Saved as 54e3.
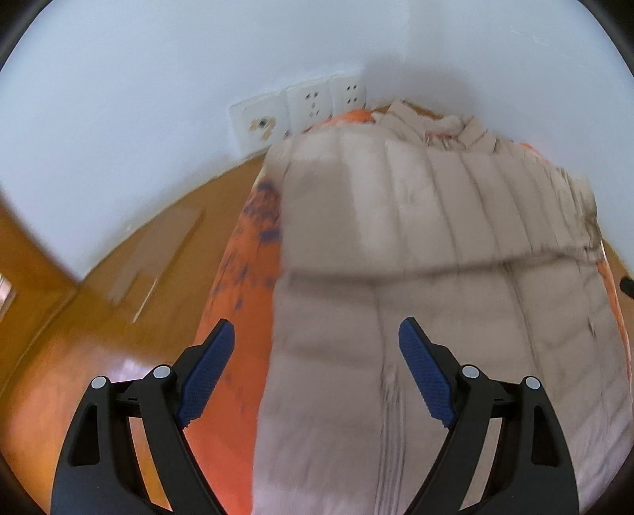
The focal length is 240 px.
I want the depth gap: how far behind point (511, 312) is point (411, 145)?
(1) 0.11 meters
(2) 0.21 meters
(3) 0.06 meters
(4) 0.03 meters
(1) 0.11 meters
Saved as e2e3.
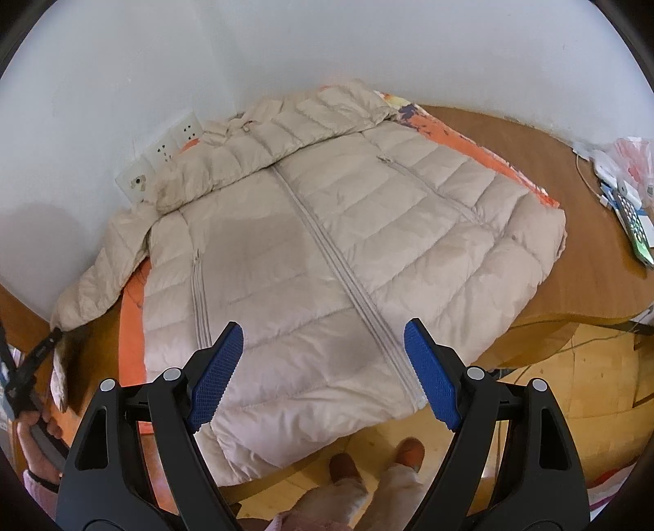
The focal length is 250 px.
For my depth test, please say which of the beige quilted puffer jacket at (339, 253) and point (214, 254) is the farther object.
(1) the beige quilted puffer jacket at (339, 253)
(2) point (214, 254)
(2) point (214, 254)
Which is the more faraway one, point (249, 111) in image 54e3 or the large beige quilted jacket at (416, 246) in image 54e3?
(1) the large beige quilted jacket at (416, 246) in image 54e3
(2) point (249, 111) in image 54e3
(2) point (249, 111) in image 54e3
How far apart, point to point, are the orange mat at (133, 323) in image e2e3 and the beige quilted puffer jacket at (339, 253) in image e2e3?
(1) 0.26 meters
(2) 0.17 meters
(1) 0.26 meters
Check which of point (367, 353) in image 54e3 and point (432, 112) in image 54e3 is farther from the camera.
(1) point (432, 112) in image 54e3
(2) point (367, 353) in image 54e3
(1) point (432, 112) in image 54e3
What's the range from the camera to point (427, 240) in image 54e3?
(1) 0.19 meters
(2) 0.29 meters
(1) 0.19 meters
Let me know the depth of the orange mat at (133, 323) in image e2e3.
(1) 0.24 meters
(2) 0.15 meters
(1) 0.24 meters
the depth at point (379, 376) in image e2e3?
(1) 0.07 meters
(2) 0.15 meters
(2) 0.15 meters
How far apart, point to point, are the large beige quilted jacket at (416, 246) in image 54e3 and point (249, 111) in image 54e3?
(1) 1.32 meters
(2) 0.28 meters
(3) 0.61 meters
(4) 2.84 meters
(2) 0.28 meters
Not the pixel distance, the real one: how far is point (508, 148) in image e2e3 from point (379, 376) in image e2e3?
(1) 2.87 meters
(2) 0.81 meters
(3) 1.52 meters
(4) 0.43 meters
(4) 0.43 meters
